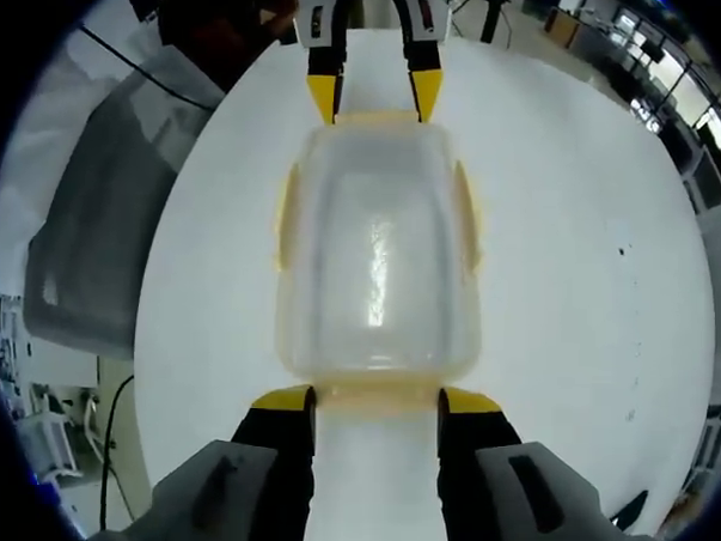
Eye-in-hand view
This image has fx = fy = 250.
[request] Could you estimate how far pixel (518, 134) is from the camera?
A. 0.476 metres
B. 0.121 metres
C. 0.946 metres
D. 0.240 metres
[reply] D.
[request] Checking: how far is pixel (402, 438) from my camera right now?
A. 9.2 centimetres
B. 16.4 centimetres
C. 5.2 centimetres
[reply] B.
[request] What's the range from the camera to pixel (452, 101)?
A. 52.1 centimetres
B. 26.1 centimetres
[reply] B.
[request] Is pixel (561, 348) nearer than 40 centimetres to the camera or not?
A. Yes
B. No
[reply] A.
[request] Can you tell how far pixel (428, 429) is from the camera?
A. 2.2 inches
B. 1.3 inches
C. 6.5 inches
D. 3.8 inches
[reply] C.
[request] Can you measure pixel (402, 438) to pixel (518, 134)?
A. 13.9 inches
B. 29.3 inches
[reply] A.
